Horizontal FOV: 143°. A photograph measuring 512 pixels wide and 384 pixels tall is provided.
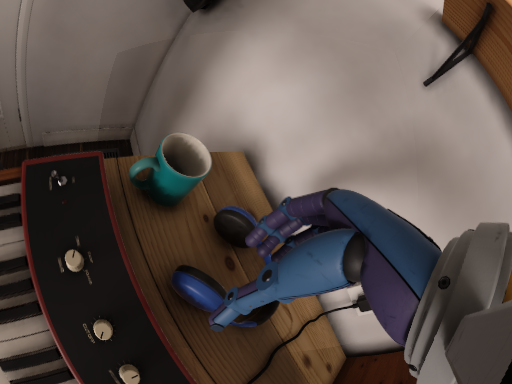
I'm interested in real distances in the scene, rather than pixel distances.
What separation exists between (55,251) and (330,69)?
516 millimetres

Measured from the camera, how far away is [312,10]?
0.335 meters

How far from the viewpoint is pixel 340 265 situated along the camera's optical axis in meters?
0.077

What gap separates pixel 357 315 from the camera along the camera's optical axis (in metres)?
0.384

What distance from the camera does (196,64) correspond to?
2.033 feet

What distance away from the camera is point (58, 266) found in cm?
12.2

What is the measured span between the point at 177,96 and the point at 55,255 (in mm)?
751

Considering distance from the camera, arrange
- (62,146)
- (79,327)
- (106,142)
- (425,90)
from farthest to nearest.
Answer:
(106,142)
(62,146)
(425,90)
(79,327)

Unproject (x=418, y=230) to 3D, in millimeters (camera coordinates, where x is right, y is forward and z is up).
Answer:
(69, 68, -16)

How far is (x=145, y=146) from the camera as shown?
98.7cm

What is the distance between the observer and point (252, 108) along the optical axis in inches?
19.49

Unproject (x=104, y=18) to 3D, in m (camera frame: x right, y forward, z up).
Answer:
(-0.572, 0.422, 0.655)

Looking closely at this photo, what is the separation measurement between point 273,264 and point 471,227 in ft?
1.269

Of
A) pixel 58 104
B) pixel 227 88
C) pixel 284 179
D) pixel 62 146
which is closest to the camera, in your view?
pixel 284 179

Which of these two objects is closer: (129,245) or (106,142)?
(129,245)

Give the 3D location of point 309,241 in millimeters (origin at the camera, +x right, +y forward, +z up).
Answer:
(26, 95, -24)

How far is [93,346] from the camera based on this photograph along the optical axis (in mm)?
108

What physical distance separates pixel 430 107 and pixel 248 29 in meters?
0.499

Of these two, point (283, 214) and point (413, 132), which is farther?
point (413, 132)

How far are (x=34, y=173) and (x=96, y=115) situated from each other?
39.76 inches

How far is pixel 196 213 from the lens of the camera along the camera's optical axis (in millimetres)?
345

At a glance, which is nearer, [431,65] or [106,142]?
[431,65]

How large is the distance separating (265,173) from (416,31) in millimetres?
474
